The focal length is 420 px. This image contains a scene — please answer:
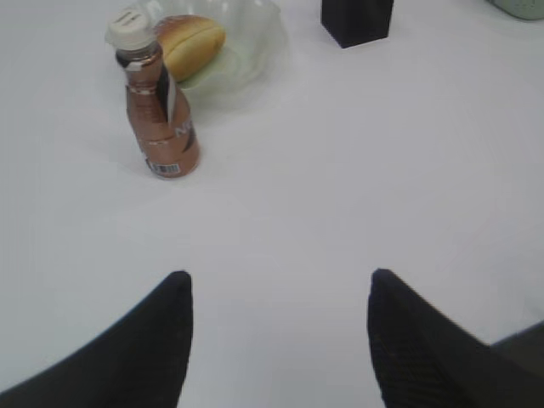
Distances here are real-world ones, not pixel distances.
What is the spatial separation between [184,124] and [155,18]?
26.2 centimetres

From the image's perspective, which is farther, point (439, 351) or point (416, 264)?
point (416, 264)

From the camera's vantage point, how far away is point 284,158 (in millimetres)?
445

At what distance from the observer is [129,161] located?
1.454ft

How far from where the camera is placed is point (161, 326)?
0.092 m

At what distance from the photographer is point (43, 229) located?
15.35 inches

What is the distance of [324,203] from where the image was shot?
0.407 metres

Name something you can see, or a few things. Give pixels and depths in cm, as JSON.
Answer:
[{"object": "coffee", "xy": [157, 110], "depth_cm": 36.2}]

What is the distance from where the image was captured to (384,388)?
0.106 meters

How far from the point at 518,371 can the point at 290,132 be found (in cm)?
41.1

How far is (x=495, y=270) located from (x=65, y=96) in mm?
502

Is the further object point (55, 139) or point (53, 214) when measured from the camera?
point (55, 139)

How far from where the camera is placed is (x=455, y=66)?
0.543m

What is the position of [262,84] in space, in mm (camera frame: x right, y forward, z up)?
(-13, 525, 132)

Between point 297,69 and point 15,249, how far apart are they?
14.76 inches

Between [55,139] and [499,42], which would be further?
[499,42]

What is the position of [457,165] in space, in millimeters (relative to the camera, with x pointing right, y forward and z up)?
(193, 438, 26)

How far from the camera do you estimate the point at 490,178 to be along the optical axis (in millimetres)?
428
